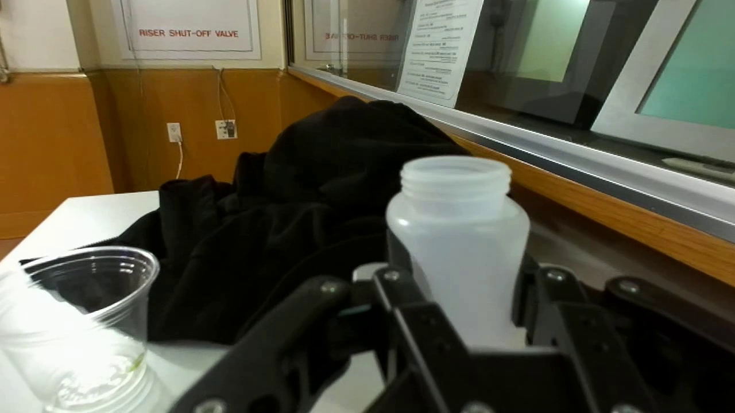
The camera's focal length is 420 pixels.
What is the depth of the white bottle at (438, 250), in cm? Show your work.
Real size ≈ 4.6 cm
Endpoints: (388, 248), (524, 254)
Size in the image = sqrt((524 - 388)^2 + (254 - 248)^2) = 136 px
Depth = focal length * real size / size in the image = 420 * 4.6 / 136 = 14.2 cm
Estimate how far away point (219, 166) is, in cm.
301.3
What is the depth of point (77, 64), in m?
2.244
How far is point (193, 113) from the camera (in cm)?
281.4
